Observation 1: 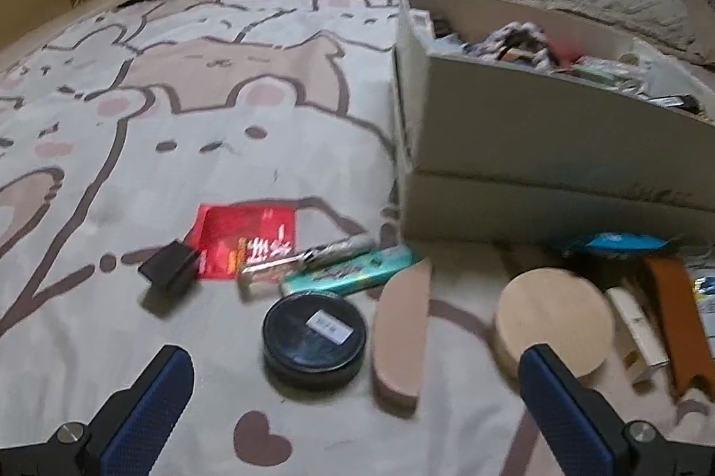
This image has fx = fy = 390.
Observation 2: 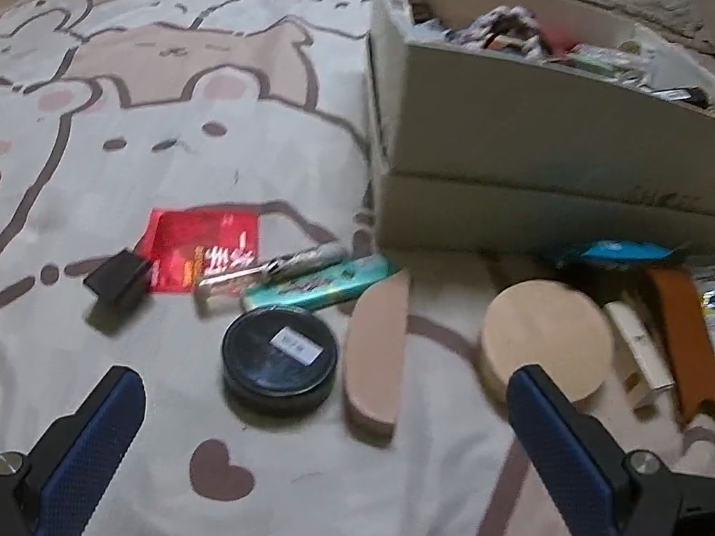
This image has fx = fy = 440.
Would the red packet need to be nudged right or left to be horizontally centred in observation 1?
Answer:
right
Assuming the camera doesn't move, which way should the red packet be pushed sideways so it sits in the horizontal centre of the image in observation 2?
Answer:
right
